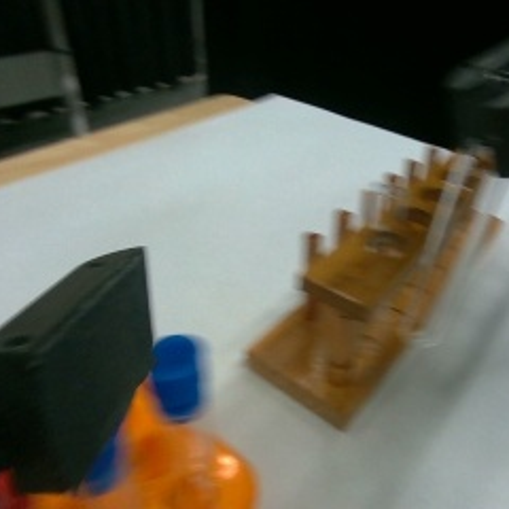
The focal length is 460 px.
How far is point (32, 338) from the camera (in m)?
0.063
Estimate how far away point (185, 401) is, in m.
0.114
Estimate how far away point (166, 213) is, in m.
0.387
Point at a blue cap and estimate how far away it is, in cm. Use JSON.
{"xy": [174, 348], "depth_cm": 11.8}
